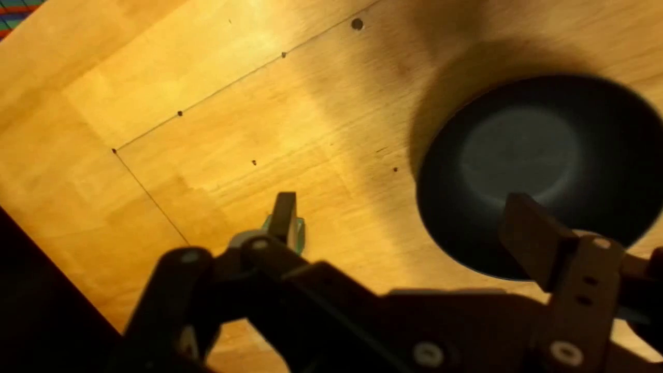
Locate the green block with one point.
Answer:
(301,235)

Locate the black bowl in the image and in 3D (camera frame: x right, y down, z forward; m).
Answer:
[520,153], at (0.171, -0.032, 0.347)

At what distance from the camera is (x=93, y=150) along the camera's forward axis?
1.494 ft

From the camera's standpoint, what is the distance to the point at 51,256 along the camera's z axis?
55.2 centimetres

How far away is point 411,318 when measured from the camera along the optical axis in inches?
2.97

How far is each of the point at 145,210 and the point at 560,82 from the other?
460 millimetres

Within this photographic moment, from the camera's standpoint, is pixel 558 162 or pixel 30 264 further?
pixel 30 264

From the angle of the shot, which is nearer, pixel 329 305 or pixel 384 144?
pixel 329 305

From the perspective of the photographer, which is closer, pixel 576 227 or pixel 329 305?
pixel 329 305

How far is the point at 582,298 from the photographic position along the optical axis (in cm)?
8.5

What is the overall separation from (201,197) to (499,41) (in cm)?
34.9

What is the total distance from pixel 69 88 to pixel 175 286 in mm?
443

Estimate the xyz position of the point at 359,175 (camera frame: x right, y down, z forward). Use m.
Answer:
(0.027, -0.013, 0.396)

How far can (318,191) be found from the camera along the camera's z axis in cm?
41.3

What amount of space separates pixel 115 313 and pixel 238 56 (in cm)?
44.9

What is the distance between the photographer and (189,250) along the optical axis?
105 millimetres

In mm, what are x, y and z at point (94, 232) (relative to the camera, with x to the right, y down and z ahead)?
(-324, 60, 514)

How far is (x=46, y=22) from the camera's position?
0.399 meters

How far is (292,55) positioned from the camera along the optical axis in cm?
35.8
